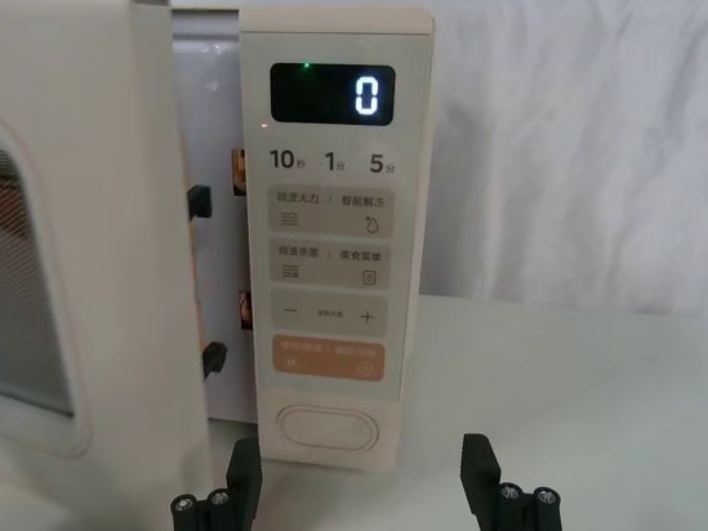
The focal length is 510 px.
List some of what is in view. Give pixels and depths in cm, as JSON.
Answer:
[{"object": "button", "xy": [326, 424], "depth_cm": 28.1}]

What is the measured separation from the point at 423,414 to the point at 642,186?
0.386 meters

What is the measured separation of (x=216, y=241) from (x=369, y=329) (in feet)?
0.288

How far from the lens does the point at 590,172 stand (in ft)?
1.864

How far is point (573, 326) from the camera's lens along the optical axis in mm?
497

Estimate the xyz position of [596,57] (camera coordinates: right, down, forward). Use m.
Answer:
(0.247, -0.212, 0.530)

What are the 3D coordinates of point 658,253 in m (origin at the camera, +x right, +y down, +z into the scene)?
(0.346, -0.014, 0.586)

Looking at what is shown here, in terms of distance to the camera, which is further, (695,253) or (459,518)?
(695,253)

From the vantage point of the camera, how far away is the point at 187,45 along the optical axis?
0.215 m

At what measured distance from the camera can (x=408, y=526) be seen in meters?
0.274

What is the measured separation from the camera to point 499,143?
0.571 m

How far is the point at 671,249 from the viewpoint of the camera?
0.582 m

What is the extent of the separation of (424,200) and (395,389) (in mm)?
101

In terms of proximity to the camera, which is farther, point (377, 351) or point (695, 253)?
point (695, 253)

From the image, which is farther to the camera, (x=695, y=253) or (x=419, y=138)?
(x=695, y=253)

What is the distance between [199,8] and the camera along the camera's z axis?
8.47 inches

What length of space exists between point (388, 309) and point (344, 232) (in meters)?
0.045

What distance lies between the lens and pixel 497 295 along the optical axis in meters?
0.632
